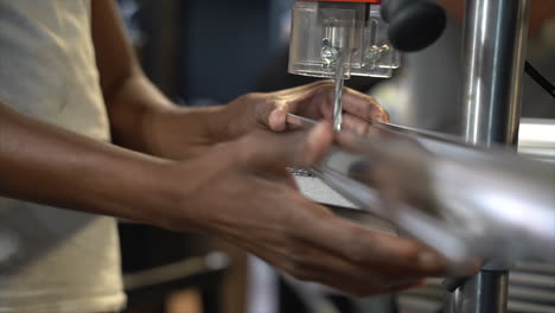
- range to the drill bit: 0.80 m
